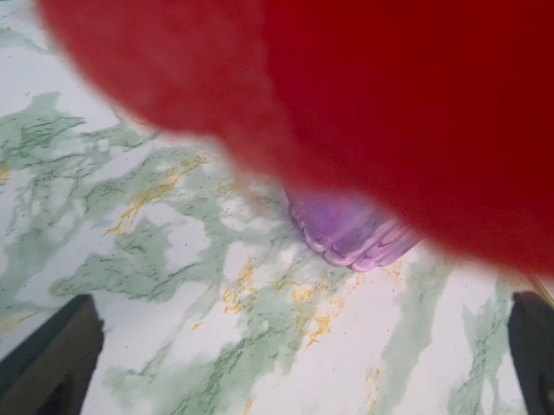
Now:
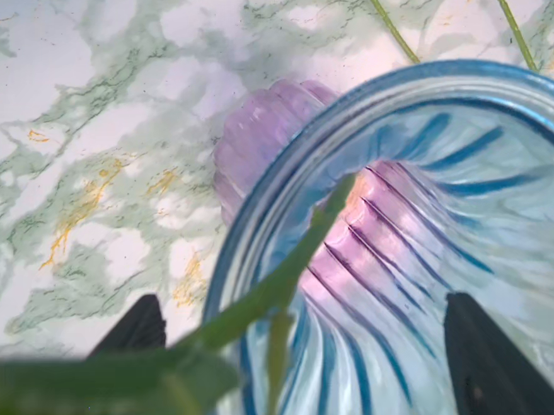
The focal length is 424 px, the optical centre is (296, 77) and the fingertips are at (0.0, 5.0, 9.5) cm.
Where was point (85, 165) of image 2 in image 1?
[170, 152]
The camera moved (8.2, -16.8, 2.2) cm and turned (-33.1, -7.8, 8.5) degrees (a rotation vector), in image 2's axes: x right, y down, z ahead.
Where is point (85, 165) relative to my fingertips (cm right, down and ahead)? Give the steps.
In image 1: (170, 152)
Lens distortion: small
Corrected for the turn = (170, 152) rotated by (33.1, 7.8, -8.5) degrees = (220, -87)
Shift in y = -87 - 165 = -252 px
Pixels from centre = -87 - 77 = -164 px
Depth = (focal length * move down - pixels from centre * move ahead) / shift = (424 * (-16.8) - (-164) * 2.2) / (-252) = (-7123.2 - (-360.8)) / (-252) = -6762.4 / (-252) = 26.8 cm
Right of the camera ~ -13.4 cm
Down from the camera ~ 5.2 cm
Offset = (right, down, depth) - fingertips = (-13.4, 5.2, 26.8) - (0.0, 5.0, 9.5) = (-13.4, 0.2, 17.3) cm
Is that point where the fingertips would close? no
